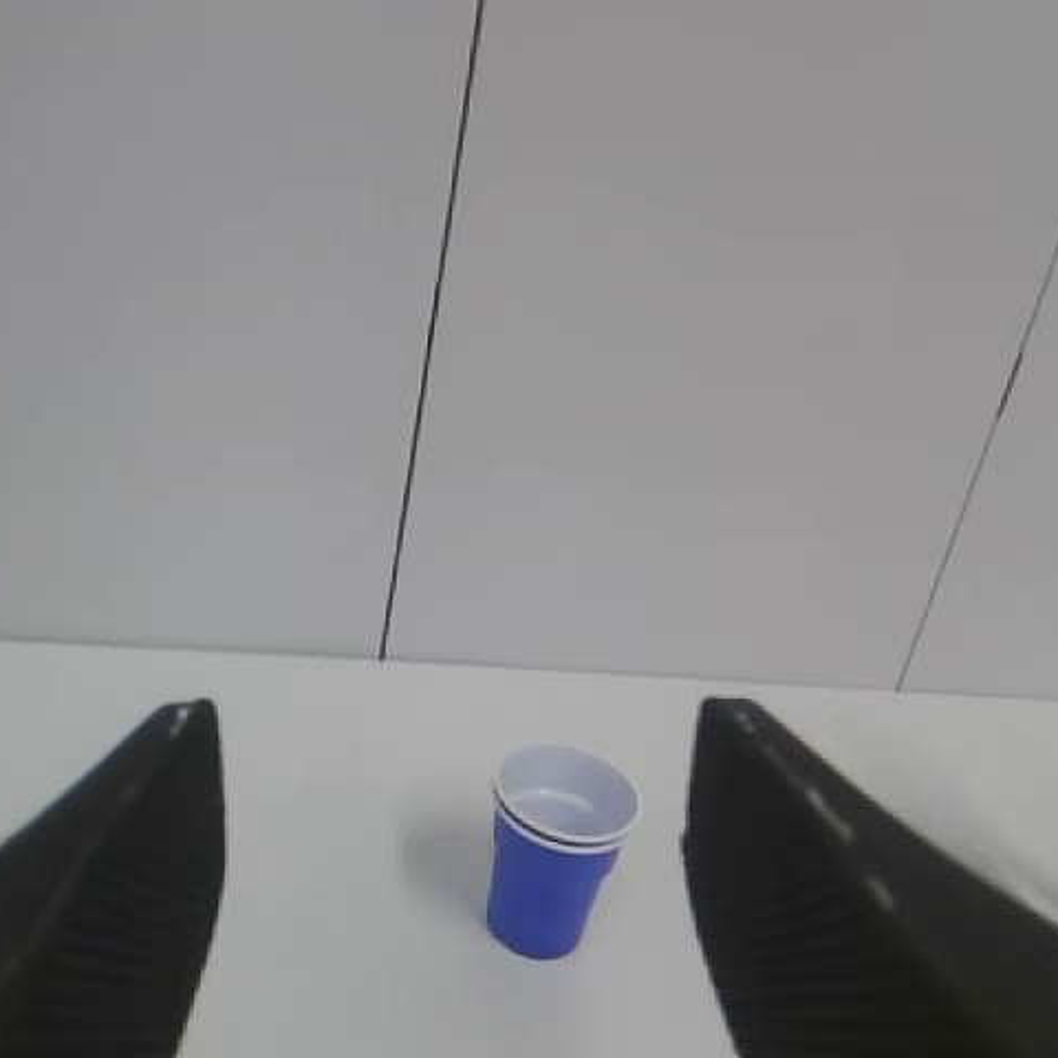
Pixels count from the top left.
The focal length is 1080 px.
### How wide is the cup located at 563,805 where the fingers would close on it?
0.058 m

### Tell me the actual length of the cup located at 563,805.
0.101 m

